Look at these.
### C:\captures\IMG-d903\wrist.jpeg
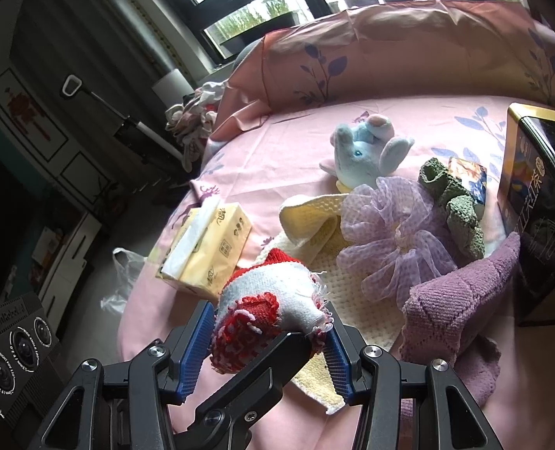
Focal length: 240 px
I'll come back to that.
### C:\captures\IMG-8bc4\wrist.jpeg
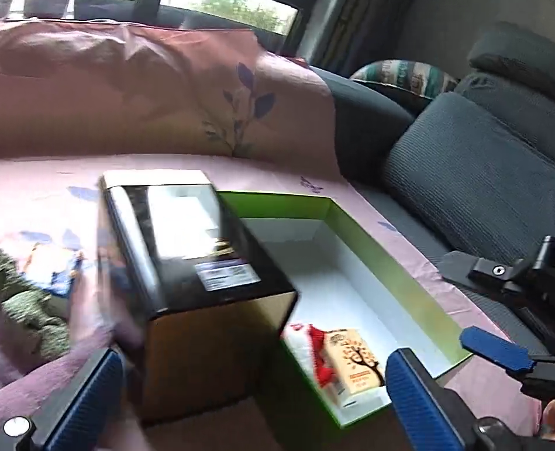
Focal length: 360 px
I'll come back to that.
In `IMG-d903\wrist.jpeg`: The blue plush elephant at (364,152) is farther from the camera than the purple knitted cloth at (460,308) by fourteen centimetres.
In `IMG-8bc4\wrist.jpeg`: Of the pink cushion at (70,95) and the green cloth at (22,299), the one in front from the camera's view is the green cloth.
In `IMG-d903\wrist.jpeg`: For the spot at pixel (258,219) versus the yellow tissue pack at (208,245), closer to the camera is the yellow tissue pack at (208,245).
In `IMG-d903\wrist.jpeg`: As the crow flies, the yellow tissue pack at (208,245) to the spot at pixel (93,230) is one hundred ninety-seven centimetres.
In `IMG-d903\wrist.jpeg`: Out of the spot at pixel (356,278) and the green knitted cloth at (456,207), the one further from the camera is the spot at pixel (356,278).
